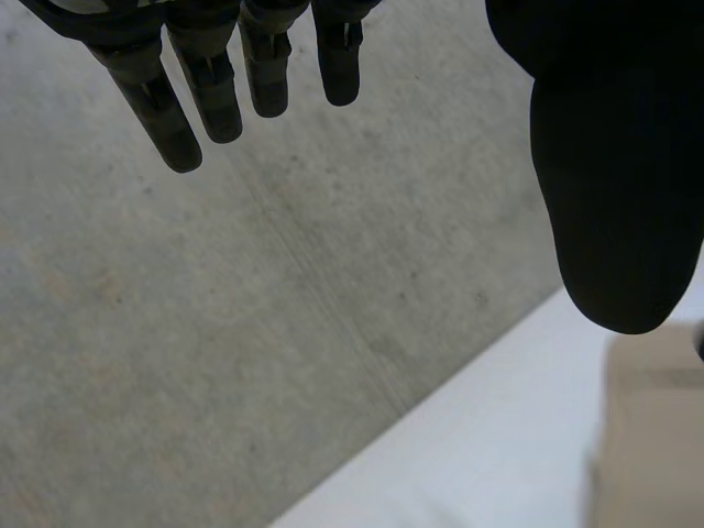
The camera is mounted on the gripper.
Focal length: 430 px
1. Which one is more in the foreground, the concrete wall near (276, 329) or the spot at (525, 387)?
spot at (525, 387)
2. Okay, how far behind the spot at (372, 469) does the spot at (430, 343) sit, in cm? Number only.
12.8
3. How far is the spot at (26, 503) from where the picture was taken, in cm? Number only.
53.5
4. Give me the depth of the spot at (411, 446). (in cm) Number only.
54.9
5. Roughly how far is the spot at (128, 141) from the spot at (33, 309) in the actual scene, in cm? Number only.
26.2
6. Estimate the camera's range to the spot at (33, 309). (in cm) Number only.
56.4
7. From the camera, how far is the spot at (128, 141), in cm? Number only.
61.9
